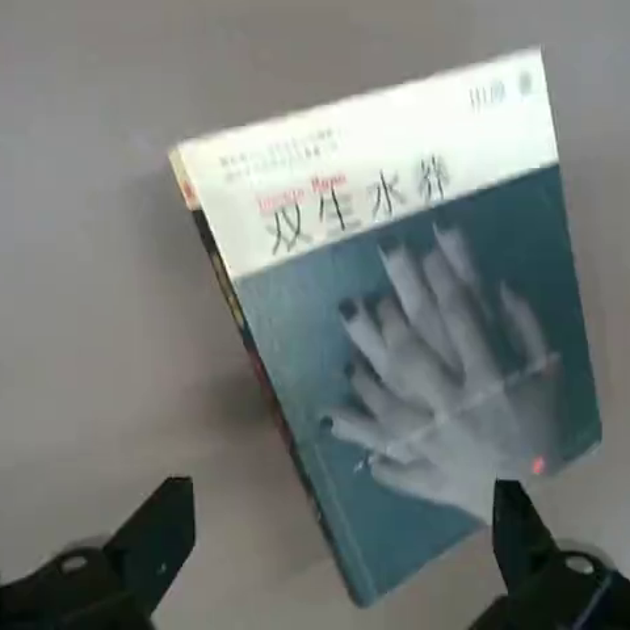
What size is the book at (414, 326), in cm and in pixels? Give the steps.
Physical span ≈ 20.8 cm
Edge pixels: (353, 97), (469, 532)
Span in pixels = √((469 − 353)² + (532 − 97)²) = 450 px
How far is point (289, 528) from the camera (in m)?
0.26
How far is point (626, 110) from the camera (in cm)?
26.0
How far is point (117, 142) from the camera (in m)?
0.20
